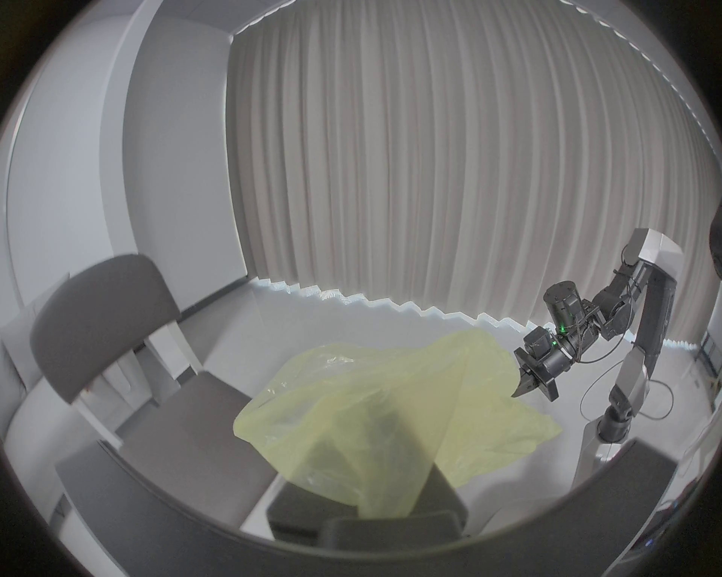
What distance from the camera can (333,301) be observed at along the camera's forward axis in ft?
5.400

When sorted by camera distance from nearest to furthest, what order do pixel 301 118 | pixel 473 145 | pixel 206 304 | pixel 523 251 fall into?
pixel 473 145 → pixel 523 251 → pixel 301 118 → pixel 206 304

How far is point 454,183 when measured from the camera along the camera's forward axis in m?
1.032

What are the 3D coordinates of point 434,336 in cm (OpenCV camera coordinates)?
(47.9, 30.5, 120.5)

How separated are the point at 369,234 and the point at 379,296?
1.653 ft

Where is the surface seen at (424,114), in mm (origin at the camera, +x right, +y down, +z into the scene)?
(379, -1048, 884)

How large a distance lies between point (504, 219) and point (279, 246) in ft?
5.711

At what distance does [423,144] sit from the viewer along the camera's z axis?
0.980m

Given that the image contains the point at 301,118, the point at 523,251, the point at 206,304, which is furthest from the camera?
the point at 206,304

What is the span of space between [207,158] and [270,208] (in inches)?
32.26

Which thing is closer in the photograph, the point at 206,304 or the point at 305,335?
the point at 305,335

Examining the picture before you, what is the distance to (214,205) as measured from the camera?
1467 millimetres

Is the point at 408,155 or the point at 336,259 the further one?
the point at 336,259

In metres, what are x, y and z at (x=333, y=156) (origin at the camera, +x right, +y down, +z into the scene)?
(-0.195, -0.928, 1.190)

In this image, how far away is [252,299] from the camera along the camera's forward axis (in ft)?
5.550

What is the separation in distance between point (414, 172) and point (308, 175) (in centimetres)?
77.3

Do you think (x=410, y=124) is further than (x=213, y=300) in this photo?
No

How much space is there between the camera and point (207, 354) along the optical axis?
103.7cm

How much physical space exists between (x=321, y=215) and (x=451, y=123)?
1088 mm

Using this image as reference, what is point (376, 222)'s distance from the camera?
1.298m

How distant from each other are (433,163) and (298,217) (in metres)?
1.072

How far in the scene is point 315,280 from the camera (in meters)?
1.723

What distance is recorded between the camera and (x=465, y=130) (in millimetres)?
842
